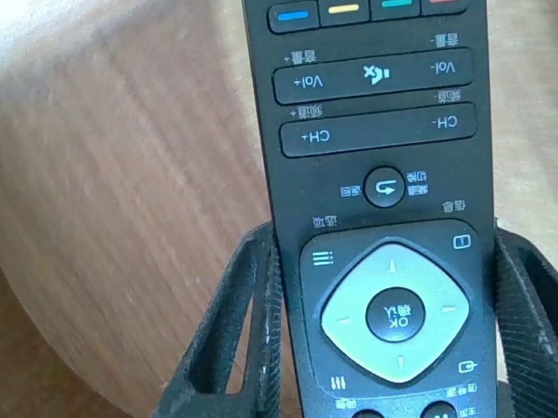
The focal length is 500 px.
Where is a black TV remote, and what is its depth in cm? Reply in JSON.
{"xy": [371, 55], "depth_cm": 10.5}
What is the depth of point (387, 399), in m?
0.118
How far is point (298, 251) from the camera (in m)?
0.113
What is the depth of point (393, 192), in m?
0.109
